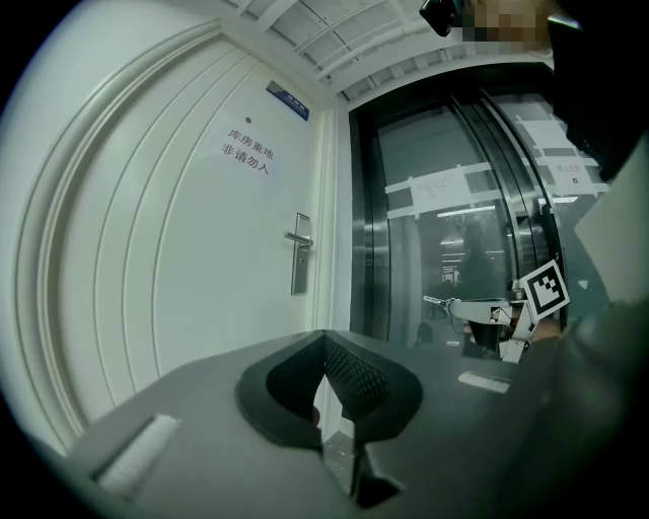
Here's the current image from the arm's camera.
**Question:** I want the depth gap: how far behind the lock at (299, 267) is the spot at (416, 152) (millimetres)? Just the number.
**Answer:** 218

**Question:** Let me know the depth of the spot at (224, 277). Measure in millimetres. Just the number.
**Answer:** 390

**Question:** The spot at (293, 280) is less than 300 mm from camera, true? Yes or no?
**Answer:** No.

